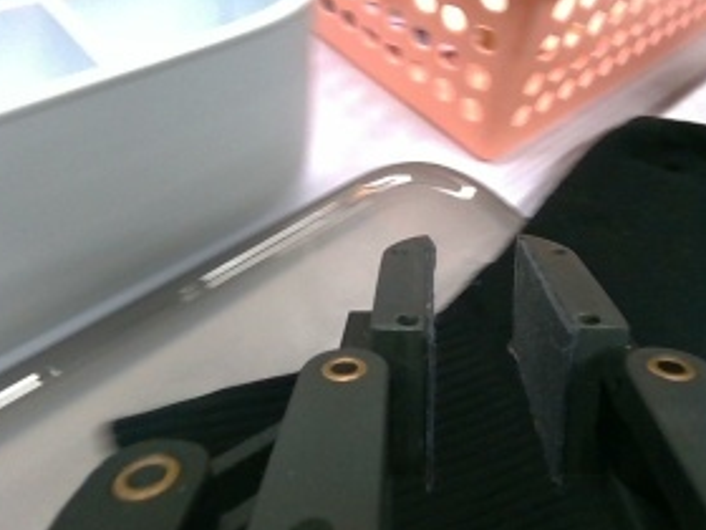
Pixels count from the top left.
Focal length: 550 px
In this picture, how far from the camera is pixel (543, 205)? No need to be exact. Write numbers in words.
twenty-one centimetres

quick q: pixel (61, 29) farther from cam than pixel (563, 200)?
no

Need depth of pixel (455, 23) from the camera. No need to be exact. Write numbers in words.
nineteen centimetres

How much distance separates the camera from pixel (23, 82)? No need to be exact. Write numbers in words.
nineteen centimetres

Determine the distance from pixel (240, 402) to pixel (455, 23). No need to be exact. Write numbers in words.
fourteen centimetres

